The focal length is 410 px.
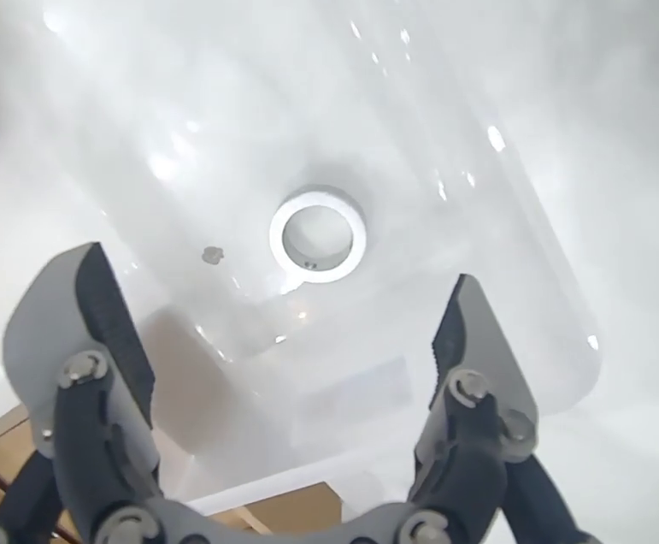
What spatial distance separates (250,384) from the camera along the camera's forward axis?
10.24 inches

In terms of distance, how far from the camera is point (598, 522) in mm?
327

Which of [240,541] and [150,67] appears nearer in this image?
[240,541]

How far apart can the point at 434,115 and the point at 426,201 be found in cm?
4.1

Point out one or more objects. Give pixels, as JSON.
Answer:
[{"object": "silver ring", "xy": [317, 232]}]

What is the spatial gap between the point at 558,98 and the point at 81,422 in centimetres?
21.5

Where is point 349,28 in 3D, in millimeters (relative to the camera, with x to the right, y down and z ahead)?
(9, -104, 176)

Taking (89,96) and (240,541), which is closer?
(240,541)

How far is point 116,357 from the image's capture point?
0.093 metres

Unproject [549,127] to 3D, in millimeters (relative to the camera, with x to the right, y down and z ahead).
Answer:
(97, -64, 196)

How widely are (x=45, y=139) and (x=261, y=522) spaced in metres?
0.260

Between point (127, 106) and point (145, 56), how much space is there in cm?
2.6

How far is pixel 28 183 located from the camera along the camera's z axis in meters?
0.199

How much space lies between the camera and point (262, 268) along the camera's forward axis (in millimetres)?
231

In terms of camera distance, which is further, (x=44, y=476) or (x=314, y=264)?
(x=314, y=264)

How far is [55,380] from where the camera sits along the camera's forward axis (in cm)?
8.1

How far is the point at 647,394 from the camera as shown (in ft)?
0.869

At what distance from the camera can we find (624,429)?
280 mm
